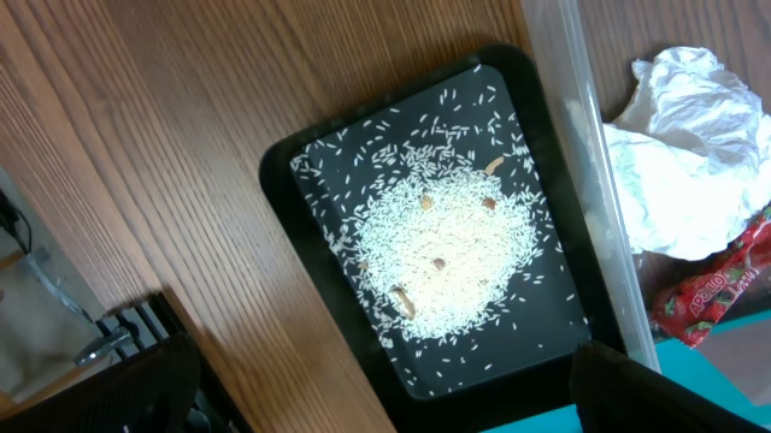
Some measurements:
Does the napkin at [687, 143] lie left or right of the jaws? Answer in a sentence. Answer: That's right.
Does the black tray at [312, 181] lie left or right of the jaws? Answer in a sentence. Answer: That's left.
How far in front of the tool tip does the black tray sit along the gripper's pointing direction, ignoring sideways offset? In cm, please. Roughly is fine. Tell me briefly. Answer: About 21 cm along the axis.
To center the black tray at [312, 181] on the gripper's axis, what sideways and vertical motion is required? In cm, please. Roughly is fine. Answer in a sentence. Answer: You'd move 6 cm left and 3 cm down.
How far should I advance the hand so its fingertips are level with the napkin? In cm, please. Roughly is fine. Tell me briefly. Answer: Roughly 15 cm.
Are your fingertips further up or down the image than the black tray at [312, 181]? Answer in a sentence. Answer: The fingertips are further down in the image.
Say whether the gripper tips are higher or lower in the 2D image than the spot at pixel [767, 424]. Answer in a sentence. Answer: In the 2D image, the gripper tips appear higher than the spot at pixel [767, 424].
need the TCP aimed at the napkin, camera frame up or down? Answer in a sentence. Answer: The answer is up.
